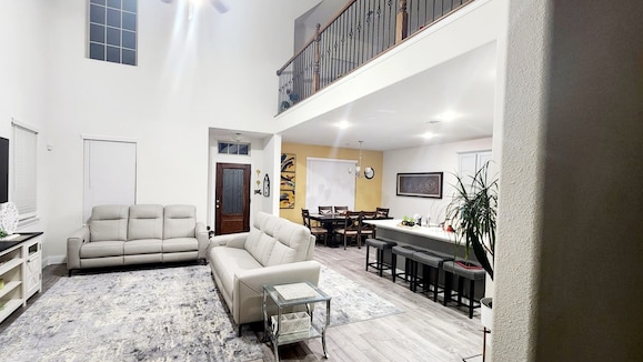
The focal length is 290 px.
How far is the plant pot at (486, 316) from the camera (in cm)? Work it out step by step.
Edge pixels: (487, 297), (487, 330)
Actual span ≈ 21.6 cm
Apparent span = 330 - 297 = 33 px
Depth = focal length × actual span / apparent span = 290 × 21.6 / 33 = 189.8 cm
